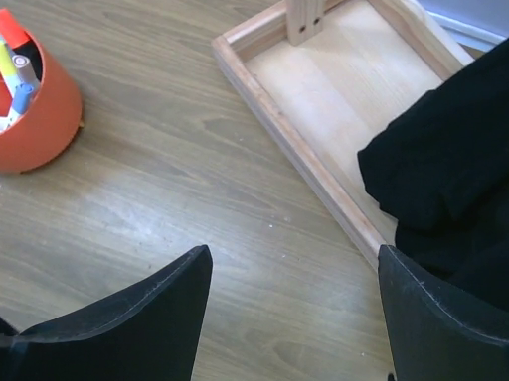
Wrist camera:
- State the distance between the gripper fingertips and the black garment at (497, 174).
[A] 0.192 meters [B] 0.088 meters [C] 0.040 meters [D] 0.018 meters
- A
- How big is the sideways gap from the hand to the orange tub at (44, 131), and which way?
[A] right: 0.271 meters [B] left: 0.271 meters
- B
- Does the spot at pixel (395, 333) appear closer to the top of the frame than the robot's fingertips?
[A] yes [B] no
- B
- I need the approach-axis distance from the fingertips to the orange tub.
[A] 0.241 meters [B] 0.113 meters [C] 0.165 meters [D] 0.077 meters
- A
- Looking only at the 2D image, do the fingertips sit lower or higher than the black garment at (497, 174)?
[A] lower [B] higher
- A
